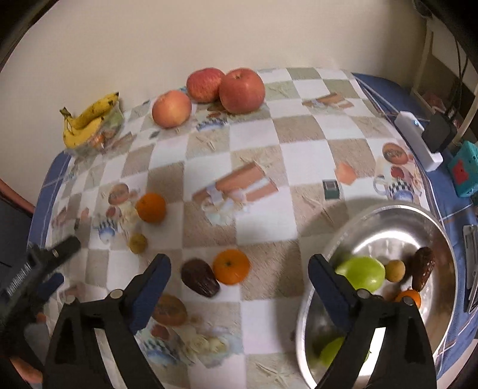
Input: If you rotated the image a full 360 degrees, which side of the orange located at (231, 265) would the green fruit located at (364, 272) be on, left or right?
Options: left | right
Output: right
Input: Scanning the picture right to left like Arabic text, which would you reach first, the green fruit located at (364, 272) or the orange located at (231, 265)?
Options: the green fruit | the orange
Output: the green fruit
